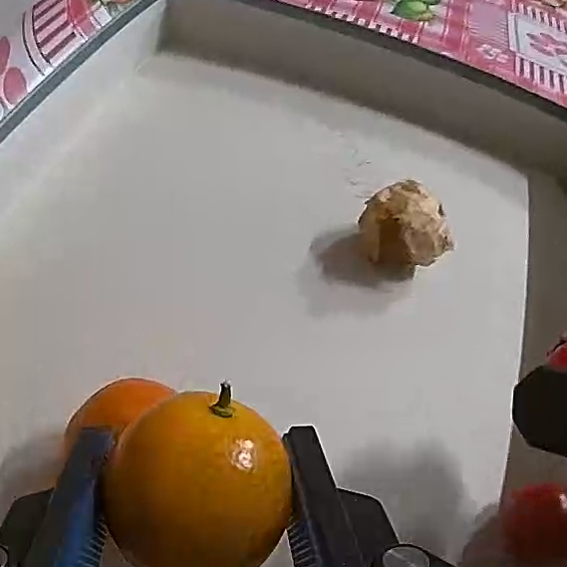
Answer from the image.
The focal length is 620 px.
The small orange at <199, 475> less wide than 5 cm? Yes.
Which is farther away in this picture, the cherry tomato at <542, 520> or the white tray? The white tray.
